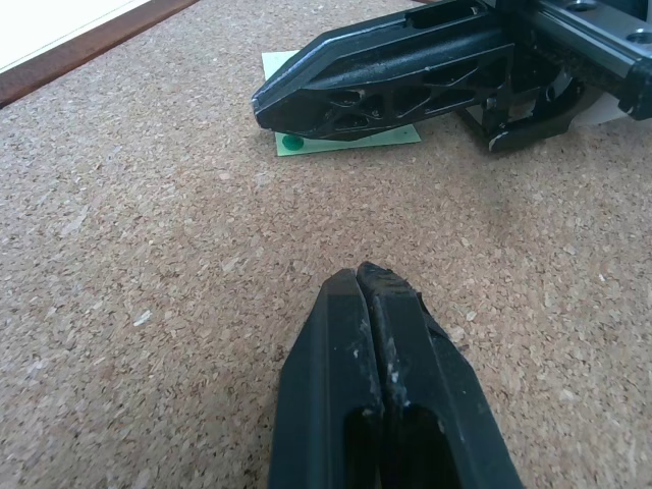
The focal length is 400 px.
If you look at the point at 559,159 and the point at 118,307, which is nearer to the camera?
the point at 118,307

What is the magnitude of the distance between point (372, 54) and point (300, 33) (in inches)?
3.85

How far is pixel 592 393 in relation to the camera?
90mm

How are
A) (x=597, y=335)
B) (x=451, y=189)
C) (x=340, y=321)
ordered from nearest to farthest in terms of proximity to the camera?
1. (x=340, y=321)
2. (x=597, y=335)
3. (x=451, y=189)

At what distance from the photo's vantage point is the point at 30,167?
0.13m

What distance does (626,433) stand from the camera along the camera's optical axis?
0.08 meters

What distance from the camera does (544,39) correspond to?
0.10 meters

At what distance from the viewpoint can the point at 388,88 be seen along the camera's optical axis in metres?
0.12

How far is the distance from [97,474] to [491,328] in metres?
0.09

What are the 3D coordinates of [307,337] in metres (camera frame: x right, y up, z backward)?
(-0.003, -0.017, -0.074)

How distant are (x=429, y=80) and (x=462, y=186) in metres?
0.04

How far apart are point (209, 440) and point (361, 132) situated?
100 mm

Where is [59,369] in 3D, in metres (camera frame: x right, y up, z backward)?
(-0.060, -0.027, -0.089)

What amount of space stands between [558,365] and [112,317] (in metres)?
0.11

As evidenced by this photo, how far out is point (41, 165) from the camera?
13.0cm

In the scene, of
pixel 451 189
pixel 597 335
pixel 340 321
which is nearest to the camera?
pixel 340 321

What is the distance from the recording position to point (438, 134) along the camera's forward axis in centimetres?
14.7

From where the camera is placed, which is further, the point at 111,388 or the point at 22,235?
the point at 22,235

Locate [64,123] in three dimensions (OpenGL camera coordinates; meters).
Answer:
(-0.095, 0.045, -0.144)

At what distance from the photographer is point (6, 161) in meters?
0.13

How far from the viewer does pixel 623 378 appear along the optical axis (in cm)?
9.2

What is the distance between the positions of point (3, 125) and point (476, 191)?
6.57 inches

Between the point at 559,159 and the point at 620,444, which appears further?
the point at 559,159
